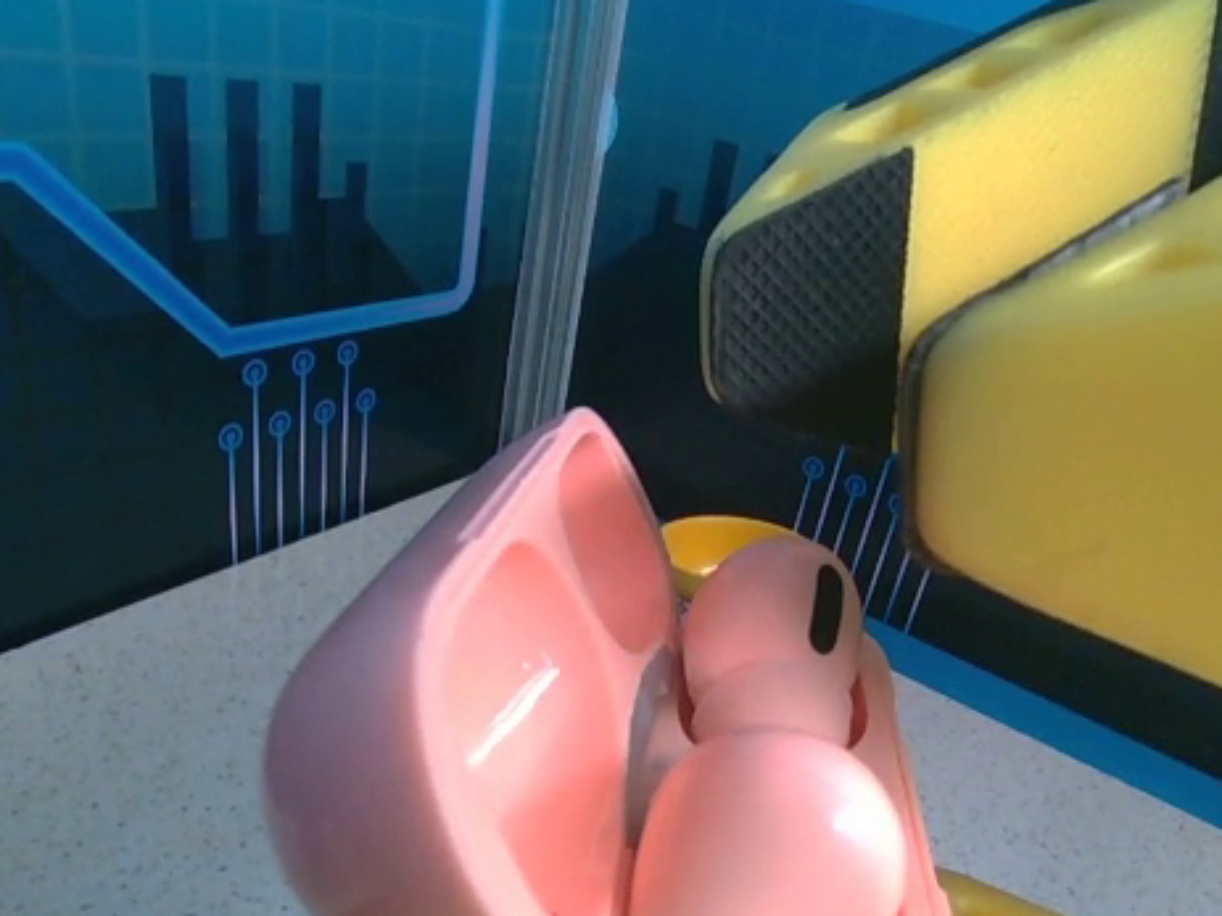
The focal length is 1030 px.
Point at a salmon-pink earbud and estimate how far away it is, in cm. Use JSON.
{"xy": [769, 872], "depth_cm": 5.1}
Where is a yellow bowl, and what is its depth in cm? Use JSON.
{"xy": [700, 539], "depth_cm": 70.0}
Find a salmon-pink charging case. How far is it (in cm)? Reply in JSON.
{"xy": [452, 732], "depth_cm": 4.6}
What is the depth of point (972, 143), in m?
0.094
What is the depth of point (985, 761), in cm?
66.4
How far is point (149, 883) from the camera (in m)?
0.449
